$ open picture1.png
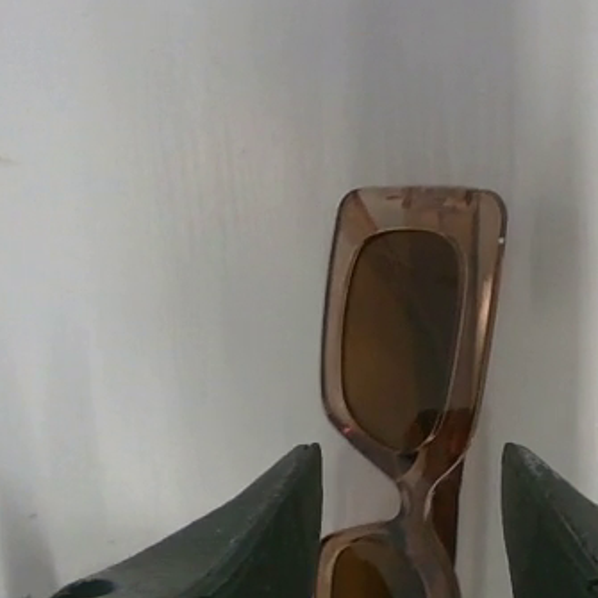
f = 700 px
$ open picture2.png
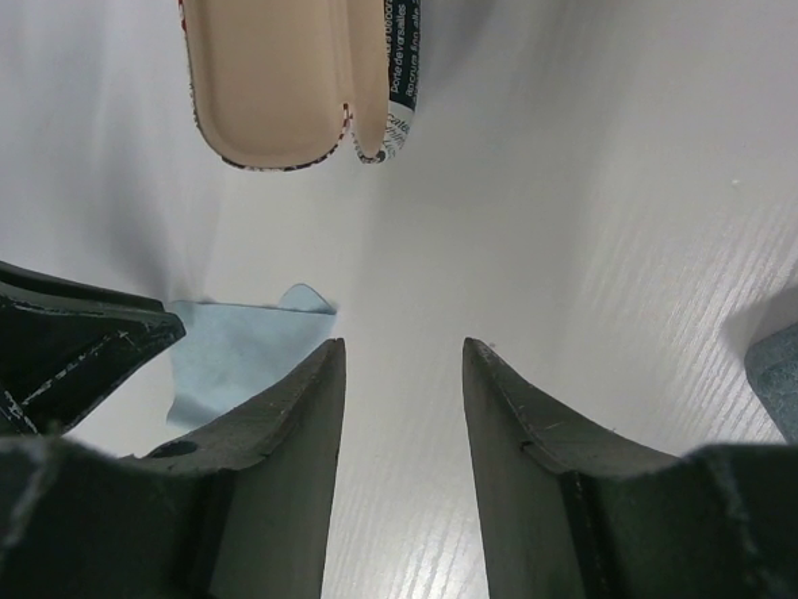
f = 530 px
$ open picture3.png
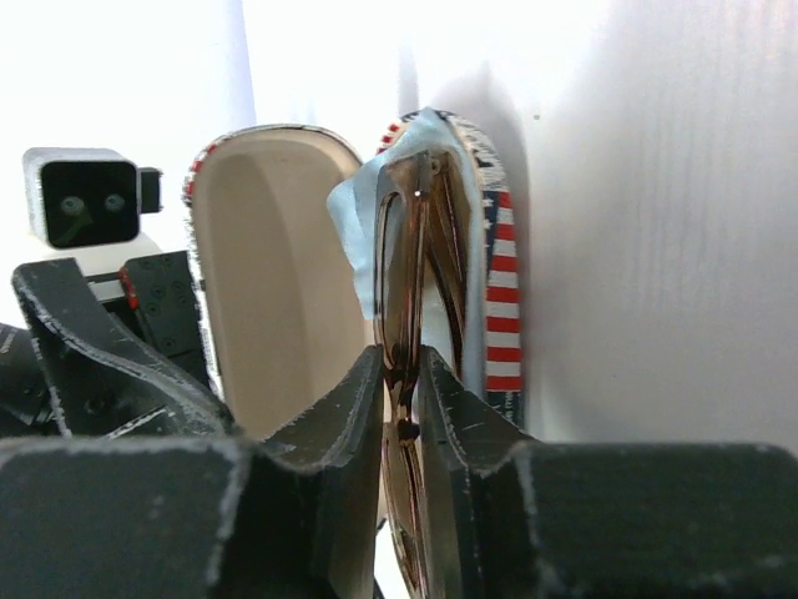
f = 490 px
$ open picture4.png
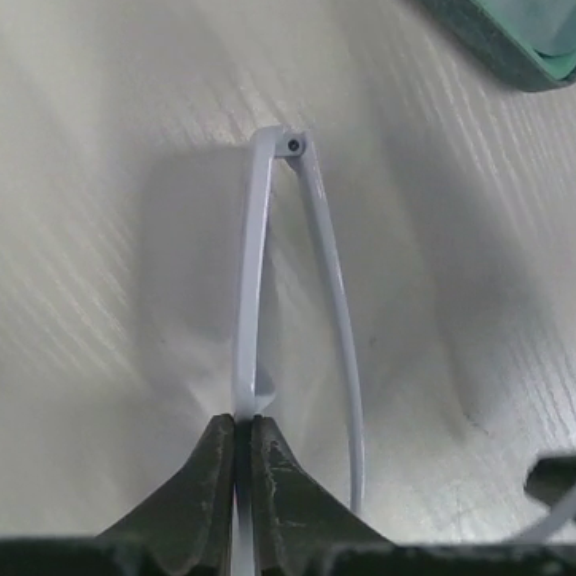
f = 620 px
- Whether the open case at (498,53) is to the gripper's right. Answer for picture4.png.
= Yep.
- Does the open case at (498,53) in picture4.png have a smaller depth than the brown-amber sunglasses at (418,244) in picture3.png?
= Nope.
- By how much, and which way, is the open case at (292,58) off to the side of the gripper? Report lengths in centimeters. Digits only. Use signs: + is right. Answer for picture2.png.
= -4.7
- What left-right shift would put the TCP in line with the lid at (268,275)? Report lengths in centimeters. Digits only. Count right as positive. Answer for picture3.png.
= -3.7
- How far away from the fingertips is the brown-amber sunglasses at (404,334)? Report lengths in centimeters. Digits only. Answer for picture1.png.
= 3.1
